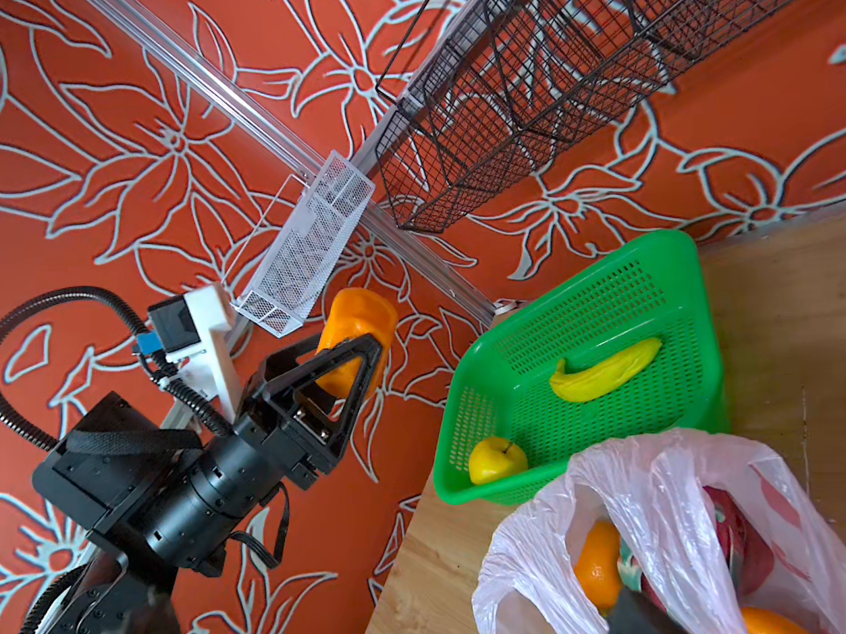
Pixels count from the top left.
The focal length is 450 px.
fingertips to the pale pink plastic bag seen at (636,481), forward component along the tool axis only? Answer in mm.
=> 126 mm.
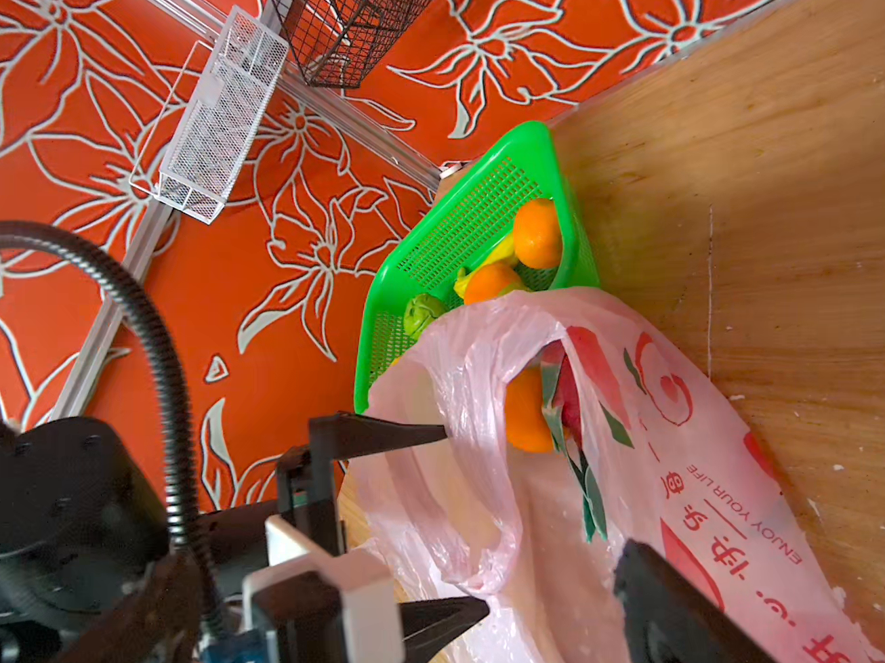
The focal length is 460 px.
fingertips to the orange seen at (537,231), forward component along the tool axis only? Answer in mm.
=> 410 mm.
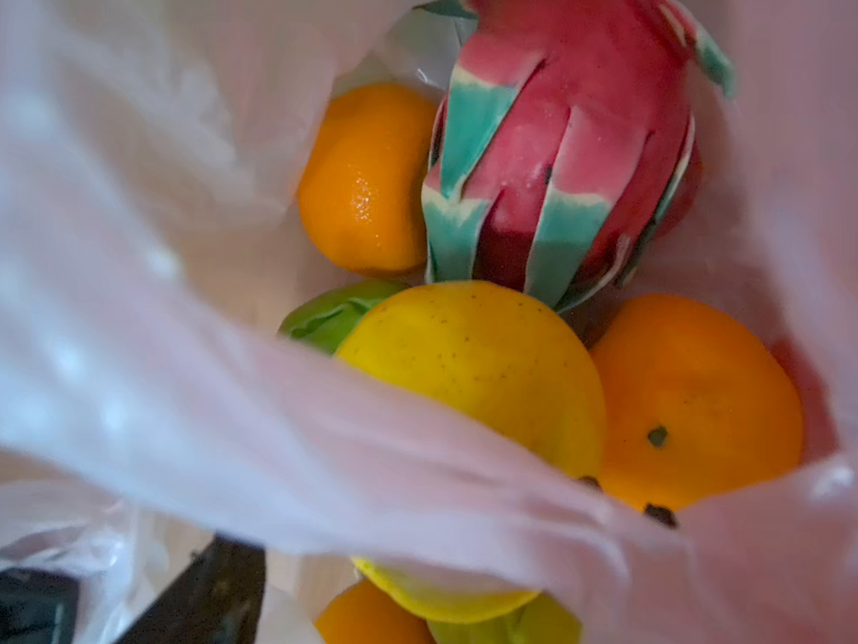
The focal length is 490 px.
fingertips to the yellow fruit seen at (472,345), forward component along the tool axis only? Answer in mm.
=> 31 mm.
